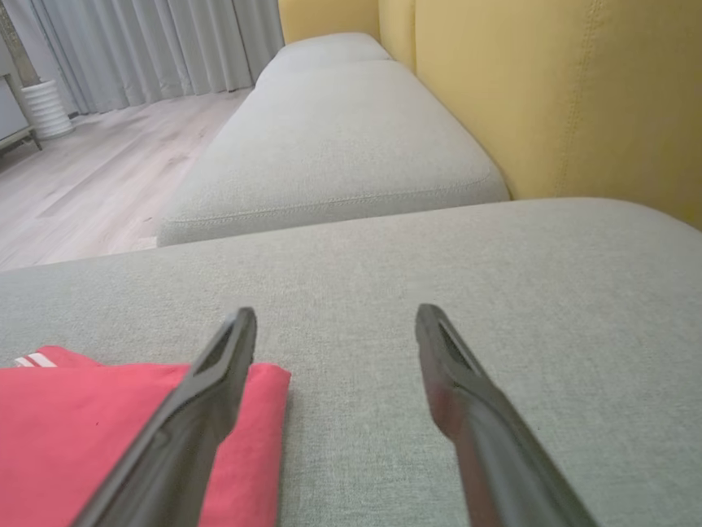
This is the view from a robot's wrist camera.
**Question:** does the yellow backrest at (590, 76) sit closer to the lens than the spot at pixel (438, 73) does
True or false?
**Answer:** True.

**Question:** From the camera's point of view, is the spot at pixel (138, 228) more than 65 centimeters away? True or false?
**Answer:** True.

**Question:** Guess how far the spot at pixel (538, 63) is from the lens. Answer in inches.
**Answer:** About 21.3 inches from the camera.

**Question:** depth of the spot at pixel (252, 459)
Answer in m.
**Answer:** Looks like 0.187 meters.

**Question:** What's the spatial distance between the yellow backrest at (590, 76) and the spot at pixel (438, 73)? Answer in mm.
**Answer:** Around 674 millimeters.

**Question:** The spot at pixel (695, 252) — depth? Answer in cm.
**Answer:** Close to 35.0 centimeters.

